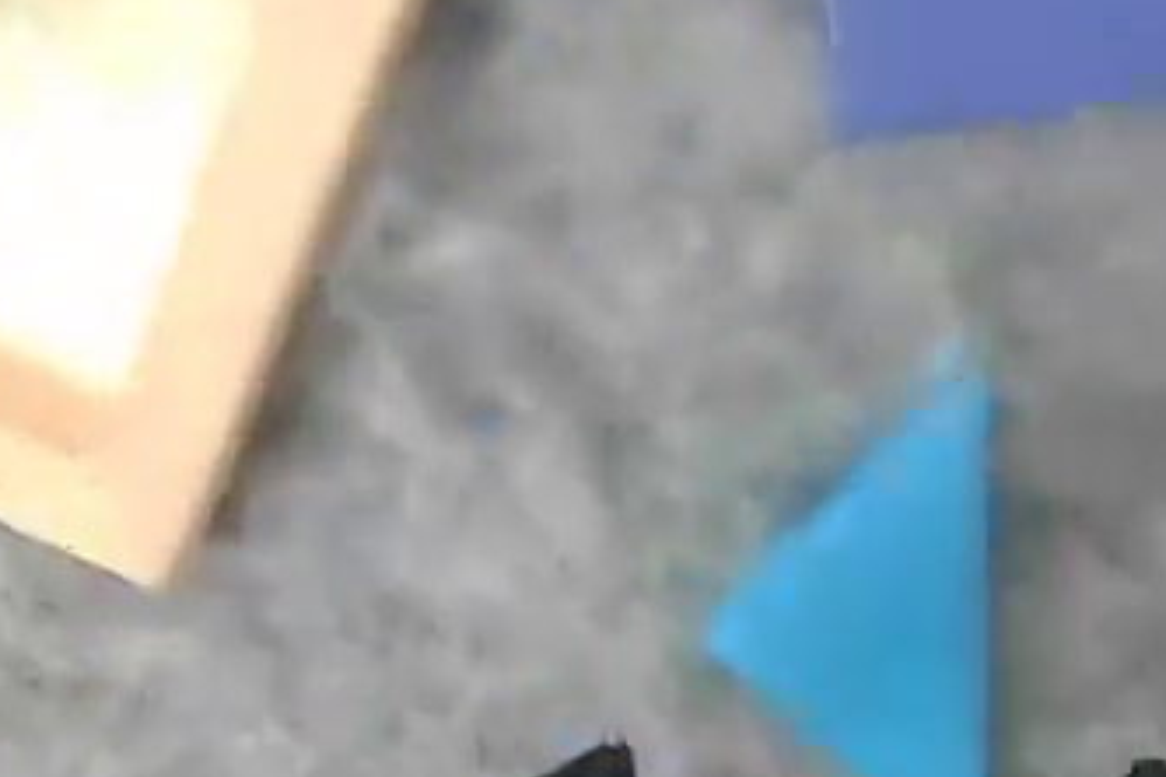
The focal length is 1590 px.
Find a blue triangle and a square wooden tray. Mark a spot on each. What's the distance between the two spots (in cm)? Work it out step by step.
Blue triangle: at (859, 628), depth ≈ 14.7 cm
Square wooden tray: at (89, 435), depth ≈ 13.6 cm
Difference in the image plane ≈ 6.9 cm
Depth difference = 14.7 − 13.6 = 1.1 cm
Distance = √(difference in the image plane² + depth difference²) = √(6.9² + 1.1²) = 7.0 cm
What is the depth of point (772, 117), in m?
0.128
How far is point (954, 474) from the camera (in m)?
0.141
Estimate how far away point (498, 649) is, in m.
0.149
